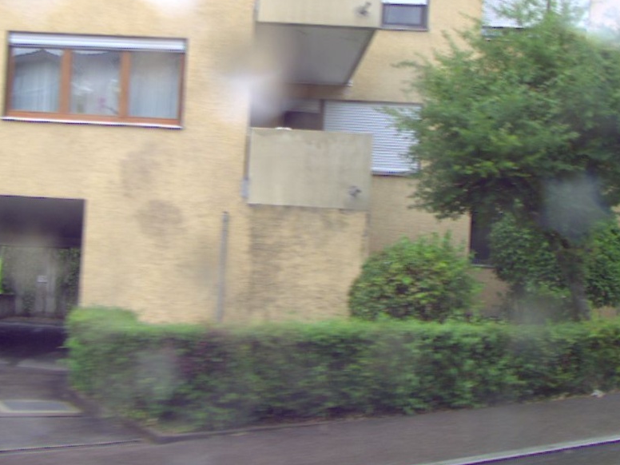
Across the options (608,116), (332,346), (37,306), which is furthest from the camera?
(37,306)

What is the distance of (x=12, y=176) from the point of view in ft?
39.9

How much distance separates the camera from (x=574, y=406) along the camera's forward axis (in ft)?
35.5

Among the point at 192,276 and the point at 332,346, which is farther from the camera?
the point at 192,276

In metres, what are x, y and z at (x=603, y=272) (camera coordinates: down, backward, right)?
(0.82, -17.15, 5.84)

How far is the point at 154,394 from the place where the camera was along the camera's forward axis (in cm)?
771

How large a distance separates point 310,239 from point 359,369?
3.98 metres

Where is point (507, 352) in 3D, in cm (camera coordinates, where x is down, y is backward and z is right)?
(152, -1077, 253)

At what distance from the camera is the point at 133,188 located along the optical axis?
1237cm

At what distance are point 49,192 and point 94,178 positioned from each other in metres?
0.76

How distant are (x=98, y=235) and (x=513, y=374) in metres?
6.41

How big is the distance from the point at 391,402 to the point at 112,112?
20.8 ft

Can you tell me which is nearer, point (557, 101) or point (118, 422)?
point (118, 422)

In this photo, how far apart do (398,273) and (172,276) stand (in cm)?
361

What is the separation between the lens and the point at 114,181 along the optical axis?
12334mm

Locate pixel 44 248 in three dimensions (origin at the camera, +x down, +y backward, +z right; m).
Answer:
(0.55, -30.55, -10.70)

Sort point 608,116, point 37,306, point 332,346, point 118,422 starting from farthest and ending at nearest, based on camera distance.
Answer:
point 37,306 → point 608,116 → point 332,346 → point 118,422

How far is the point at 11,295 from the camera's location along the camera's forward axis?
30017mm

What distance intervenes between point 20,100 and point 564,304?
10.0m

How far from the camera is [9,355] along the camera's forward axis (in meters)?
13.1

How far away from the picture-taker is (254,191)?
496 inches

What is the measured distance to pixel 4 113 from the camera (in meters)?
12.2
